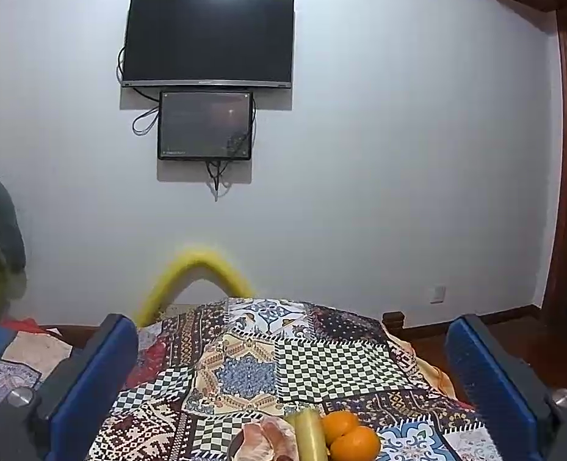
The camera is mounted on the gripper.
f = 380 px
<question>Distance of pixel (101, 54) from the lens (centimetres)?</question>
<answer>140 cm</answer>
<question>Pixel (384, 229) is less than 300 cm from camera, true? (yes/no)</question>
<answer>yes</answer>
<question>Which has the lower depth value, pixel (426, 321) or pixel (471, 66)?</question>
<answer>pixel (471, 66)</answer>
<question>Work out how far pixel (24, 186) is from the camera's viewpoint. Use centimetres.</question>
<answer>144 cm</answer>
